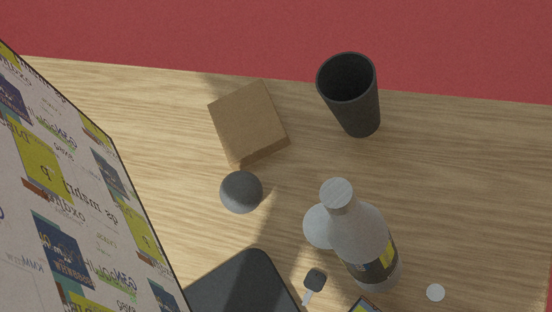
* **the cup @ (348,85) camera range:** 81.5 centimetres
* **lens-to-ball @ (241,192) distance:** 78.7 centimetres
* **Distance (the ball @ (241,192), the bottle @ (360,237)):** 22.8 centimetres
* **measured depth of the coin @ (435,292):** 71.3 centimetres
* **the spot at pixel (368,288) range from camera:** 72.4 centimetres
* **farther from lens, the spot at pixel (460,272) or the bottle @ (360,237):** the spot at pixel (460,272)
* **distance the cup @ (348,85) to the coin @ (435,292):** 28.0 centimetres
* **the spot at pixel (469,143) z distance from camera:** 78.3 centimetres
